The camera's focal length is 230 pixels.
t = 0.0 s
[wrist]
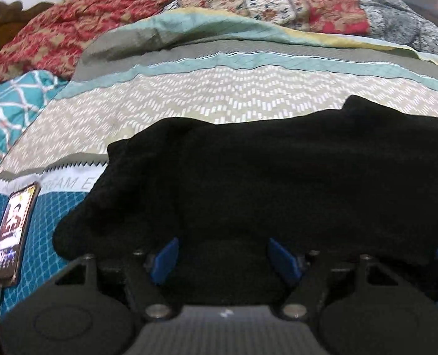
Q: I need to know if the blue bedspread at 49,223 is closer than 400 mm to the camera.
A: Yes.
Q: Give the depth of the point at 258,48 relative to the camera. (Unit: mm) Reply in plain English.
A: Its depth is about 489 mm.
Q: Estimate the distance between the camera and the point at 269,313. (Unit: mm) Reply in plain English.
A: 56 mm from the camera.
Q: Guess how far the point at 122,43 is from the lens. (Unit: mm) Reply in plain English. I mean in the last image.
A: Depth: 571 mm.
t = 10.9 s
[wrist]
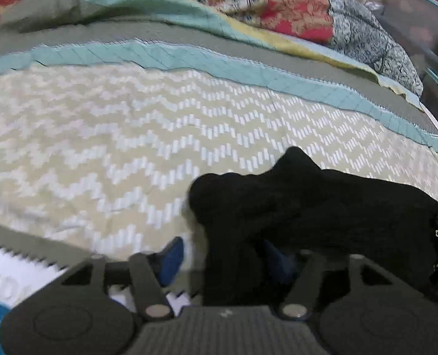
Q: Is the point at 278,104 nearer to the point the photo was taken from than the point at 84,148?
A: No.
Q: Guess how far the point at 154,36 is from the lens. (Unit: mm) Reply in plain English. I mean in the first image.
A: I'd estimate 569 mm.
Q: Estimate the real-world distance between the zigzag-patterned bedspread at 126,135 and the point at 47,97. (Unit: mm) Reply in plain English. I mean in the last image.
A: It's about 141 mm.
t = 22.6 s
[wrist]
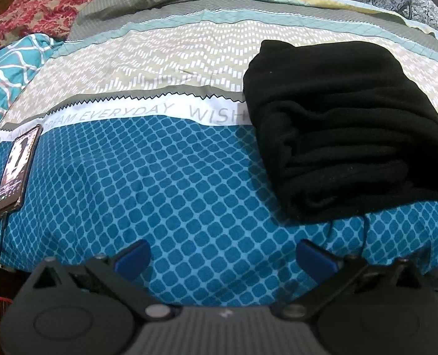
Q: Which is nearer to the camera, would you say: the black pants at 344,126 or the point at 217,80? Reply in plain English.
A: The closer one is the black pants at 344,126.
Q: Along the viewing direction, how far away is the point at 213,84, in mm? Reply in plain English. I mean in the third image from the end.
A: Looks like 365 mm.
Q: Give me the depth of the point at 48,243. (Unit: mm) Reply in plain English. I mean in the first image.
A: The depth is 178 mm.
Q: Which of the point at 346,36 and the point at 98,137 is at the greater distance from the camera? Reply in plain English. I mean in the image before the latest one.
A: The more distant is the point at 346,36.
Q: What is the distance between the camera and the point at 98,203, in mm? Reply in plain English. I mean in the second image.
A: Somewhere near 157 mm.
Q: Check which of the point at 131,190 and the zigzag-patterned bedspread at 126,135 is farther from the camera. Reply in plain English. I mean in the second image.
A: Looks like the zigzag-patterned bedspread at 126,135.
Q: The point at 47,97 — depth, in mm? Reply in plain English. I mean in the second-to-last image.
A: 218 mm.
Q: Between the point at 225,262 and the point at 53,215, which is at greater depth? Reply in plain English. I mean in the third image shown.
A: Farther: the point at 53,215
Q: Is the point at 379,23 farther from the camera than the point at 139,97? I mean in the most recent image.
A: Yes.
